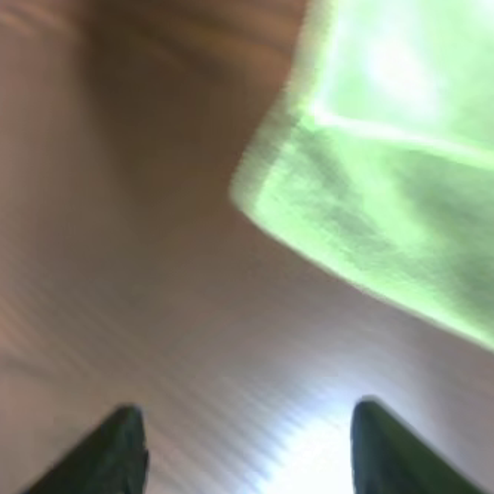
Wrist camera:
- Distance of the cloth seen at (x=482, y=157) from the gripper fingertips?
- The gap from the gripper tips to the cloth seen at (x=482, y=157) is around 4.5 inches.
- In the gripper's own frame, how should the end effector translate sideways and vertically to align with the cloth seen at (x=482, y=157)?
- The alignment correction needed for the cloth seen at (x=482, y=157) in the gripper's own frame is 3.0 inches right and 1.5 inches up.
